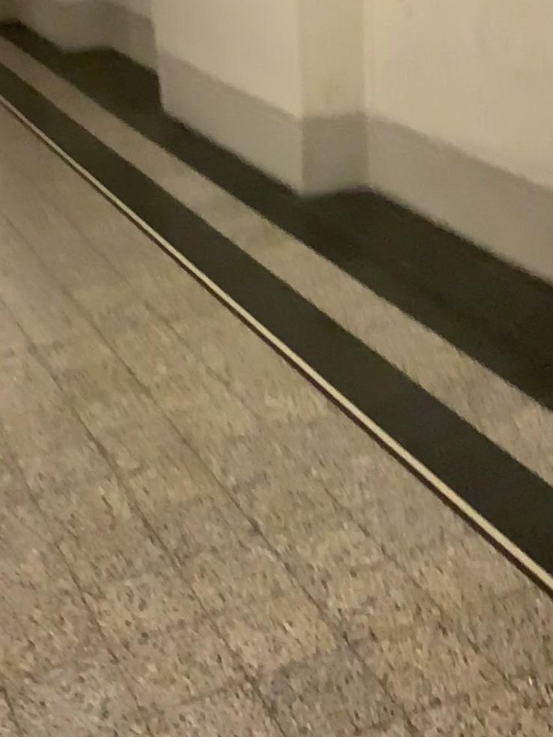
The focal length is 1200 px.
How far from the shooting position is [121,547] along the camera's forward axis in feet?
8.16

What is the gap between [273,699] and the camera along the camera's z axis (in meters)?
2.07

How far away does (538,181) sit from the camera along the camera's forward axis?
3.59 m

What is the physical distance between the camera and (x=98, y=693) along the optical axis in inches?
82.9

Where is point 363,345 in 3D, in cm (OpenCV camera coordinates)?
(24, -6, 327)

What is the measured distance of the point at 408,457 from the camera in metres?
2.73

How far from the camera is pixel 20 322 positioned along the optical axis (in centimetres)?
354

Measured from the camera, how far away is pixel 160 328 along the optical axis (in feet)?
11.3

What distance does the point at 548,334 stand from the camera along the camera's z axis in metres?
3.26

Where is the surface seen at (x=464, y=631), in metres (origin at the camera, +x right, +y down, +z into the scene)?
(0.34, 0.48, 2.20)

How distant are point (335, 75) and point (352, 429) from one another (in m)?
1.99

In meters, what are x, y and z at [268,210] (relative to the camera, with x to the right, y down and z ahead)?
(-0.03, -0.57, 4.29)

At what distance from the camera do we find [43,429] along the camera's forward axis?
295cm
